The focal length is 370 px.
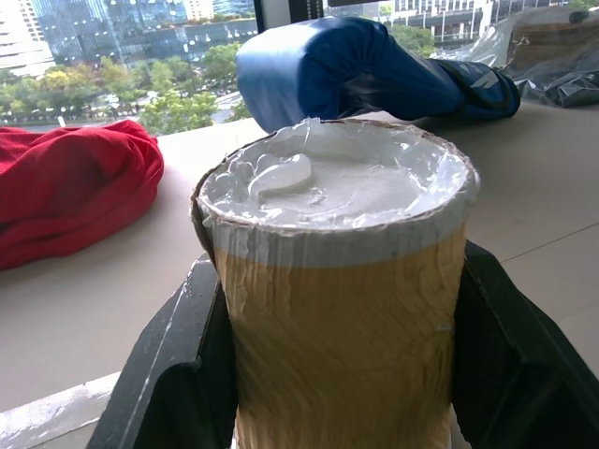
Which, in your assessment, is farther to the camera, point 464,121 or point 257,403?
point 464,121

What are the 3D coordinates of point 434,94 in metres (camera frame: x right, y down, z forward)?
(0.113, -0.113, 0.308)

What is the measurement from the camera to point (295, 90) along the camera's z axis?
0.850ft

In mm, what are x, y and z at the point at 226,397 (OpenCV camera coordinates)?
(-14, 32, 68)

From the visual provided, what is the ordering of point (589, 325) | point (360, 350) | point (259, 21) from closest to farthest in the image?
point (360, 350)
point (589, 325)
point (259, 21)

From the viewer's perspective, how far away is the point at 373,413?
65 millimetres

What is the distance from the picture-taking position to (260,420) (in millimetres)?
71

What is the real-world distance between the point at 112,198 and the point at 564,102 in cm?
44.9

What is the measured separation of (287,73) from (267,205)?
22.6 centimetres

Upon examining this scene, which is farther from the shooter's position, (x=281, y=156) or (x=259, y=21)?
(x=259, y=21)

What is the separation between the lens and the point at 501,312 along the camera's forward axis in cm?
6.1

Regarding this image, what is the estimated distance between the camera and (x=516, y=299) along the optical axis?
0.208ft

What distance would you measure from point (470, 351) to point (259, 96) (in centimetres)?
30.0

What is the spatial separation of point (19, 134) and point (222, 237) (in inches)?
10.64

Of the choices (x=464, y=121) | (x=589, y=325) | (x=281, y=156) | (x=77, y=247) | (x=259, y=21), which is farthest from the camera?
(x=259, y=21)

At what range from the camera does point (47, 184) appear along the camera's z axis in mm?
217

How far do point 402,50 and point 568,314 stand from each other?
21.6 cm

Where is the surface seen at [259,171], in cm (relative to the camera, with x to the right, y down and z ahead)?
(-0.9, -1.2, 7.8)

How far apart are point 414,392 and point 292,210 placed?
0.040 meters

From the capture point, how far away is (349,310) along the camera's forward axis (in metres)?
0.058

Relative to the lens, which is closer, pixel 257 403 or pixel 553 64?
pixel 257 403

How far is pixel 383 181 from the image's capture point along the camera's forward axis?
7.2cm

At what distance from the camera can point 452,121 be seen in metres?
0.396
